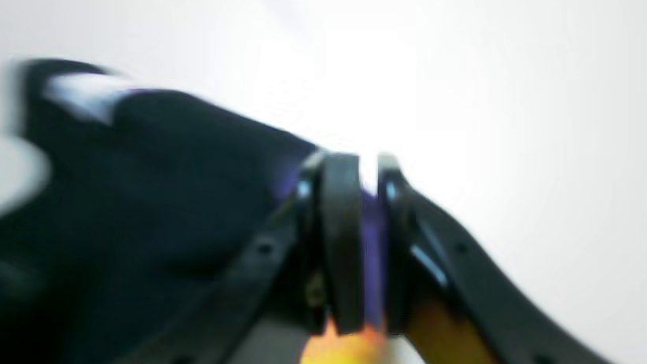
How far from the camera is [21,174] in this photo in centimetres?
30.1

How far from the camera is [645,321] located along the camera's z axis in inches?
7.22

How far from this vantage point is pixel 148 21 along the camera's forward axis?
35.4cm

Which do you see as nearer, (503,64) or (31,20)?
(503,64)

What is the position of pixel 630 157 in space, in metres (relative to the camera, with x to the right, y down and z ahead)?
(0.171, -0.014, 0.225)

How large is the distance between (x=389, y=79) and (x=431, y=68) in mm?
28

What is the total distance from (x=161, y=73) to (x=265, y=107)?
0.09 meters

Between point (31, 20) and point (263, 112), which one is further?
point (31, 20)

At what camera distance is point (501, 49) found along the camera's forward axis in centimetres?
27.9

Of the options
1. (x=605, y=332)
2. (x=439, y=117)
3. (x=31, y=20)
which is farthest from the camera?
(x=31, y=20)

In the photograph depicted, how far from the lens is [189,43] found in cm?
33.4

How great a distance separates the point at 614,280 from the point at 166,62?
0.32 m

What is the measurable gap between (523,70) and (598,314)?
15.5cm

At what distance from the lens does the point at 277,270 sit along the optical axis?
0.08 metres

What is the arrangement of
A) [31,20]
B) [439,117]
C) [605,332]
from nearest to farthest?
[605,332], [439,117], [31,20]

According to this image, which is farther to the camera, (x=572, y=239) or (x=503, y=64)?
(x=503, y=64)

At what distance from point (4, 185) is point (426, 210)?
1.006 feet

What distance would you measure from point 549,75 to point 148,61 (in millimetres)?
276

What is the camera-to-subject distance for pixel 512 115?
0.25m

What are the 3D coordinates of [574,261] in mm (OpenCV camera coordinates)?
(127, 40, 204)

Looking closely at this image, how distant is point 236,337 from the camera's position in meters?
0.06

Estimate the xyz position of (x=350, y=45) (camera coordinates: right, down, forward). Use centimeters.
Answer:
(1.9, -9.4, 30.5)

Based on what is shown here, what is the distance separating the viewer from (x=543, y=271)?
0.670 feet
